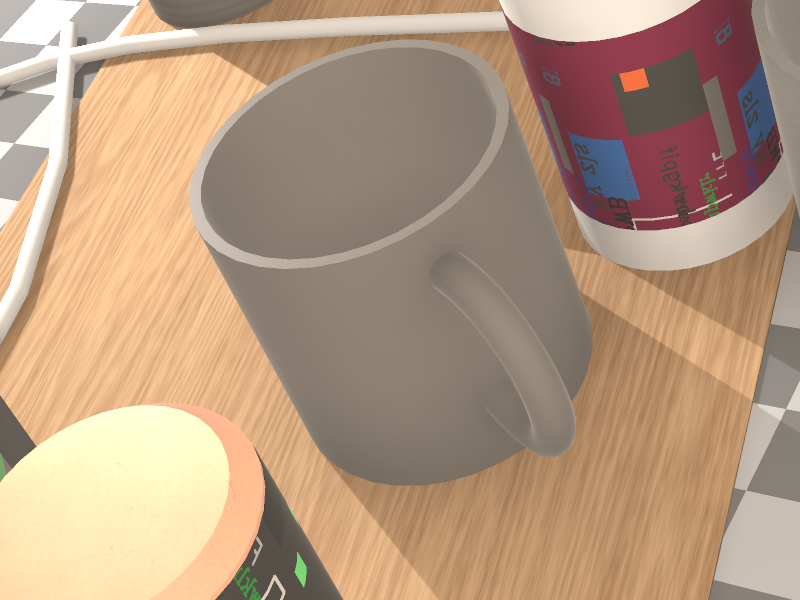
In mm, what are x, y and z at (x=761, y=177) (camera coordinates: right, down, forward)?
(93, -31, 462)

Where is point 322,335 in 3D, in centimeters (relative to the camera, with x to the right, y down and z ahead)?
(-1.8, 0.8, 41.5)

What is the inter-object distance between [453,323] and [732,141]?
0.091m

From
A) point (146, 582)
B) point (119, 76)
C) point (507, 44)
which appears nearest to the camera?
point (146, 582)

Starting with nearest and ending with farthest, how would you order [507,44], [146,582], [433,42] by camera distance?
[146,582]
[433,42]
[507,44]

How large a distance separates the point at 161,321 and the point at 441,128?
11.5cm

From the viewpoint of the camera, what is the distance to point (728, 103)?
44.2cm

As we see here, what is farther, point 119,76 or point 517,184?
point 119,76

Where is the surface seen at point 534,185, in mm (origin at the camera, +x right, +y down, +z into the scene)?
(32, -27, 428)

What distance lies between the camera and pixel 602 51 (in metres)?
0.425

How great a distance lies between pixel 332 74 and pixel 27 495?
19.1 cm

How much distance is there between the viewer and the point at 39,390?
524 mm

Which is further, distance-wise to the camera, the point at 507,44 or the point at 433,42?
the point at 507,44

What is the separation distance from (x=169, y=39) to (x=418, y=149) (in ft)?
0.605

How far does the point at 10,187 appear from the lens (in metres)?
0.605

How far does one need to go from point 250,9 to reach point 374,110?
7.13 inches

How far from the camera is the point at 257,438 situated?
480 mm

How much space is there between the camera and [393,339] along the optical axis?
1.355 ft

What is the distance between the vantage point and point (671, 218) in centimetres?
46.0

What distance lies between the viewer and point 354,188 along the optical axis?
479mm

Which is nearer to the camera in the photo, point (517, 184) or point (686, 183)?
point (517, 184)

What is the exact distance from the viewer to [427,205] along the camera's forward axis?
486 millimetres

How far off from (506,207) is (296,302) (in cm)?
5.3
